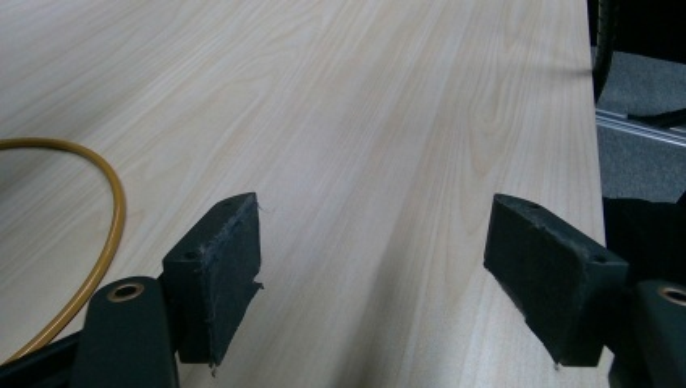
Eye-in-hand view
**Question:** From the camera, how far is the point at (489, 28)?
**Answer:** The point at (489, 28) has a depth from the camera of 0.318 meters.

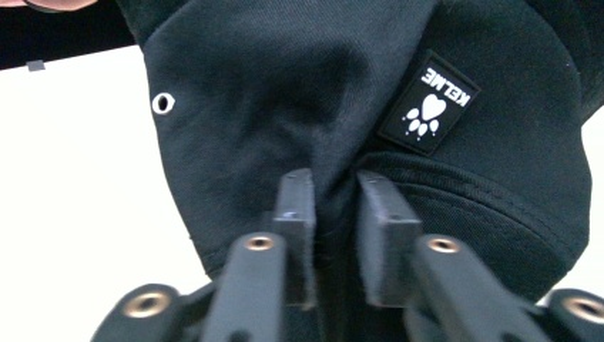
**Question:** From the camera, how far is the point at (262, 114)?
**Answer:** The point at (262, 114) has a depth from the camera of 0.101 meters.

